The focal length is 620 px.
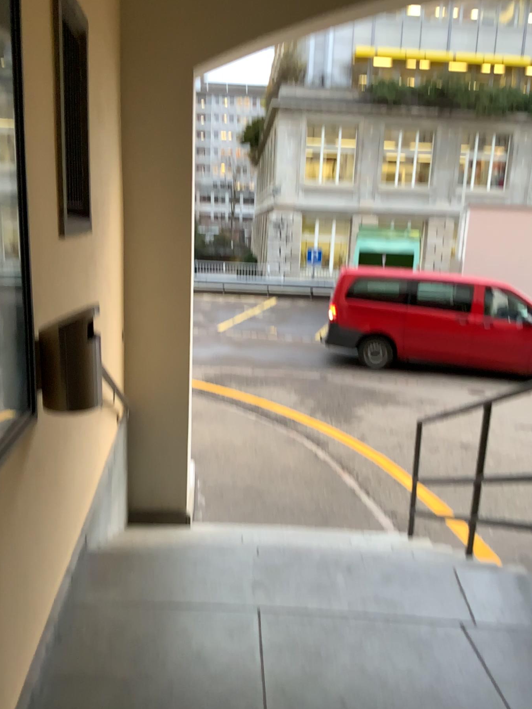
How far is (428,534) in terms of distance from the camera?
11.7 feet

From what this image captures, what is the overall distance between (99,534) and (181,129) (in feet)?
8.59

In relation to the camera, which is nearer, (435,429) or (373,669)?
(373,669)

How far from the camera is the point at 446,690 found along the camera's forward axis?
6.47 ft

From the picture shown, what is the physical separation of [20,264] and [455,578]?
211 cm

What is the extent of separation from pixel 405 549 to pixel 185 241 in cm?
252

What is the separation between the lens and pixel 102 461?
118 inches

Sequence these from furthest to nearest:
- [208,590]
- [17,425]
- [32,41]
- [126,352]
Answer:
[126,352]
[208,590]
[32,41]
[17,425]

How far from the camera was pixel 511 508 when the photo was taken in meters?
3.02

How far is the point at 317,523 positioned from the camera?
4.53 meters

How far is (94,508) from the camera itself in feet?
9.33

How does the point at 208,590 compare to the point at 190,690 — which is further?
the point at 208,590

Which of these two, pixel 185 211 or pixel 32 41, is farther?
pixel 185 211

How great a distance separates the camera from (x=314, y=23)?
150 inches

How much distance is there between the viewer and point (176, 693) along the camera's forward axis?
1879 mm

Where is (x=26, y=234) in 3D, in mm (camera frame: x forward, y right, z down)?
(1563, -605, -302)

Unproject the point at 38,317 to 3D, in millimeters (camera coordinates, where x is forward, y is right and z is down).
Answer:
(1987, -730, -119)

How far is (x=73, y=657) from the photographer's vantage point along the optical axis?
6.69ft

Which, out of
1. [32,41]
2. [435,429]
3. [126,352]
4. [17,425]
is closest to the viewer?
[17,425]

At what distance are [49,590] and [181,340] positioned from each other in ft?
8.24

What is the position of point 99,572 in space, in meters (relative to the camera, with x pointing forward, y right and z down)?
(2.57, -0.69, 0.90)

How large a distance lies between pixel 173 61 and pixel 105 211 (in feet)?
4.67

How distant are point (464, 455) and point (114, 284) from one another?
7.45 ft
